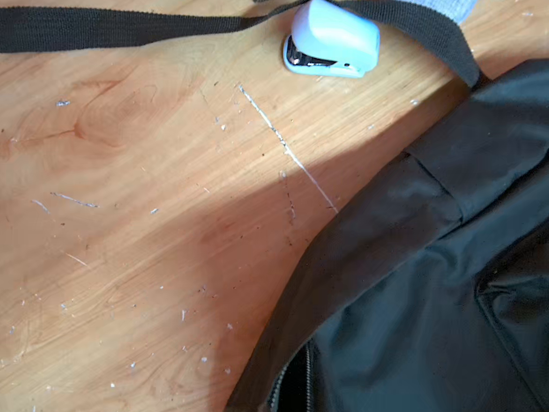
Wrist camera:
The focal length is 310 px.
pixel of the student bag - column 469, row 340
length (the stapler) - 2.3 in
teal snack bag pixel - not in the image
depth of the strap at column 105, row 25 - 8.6 in
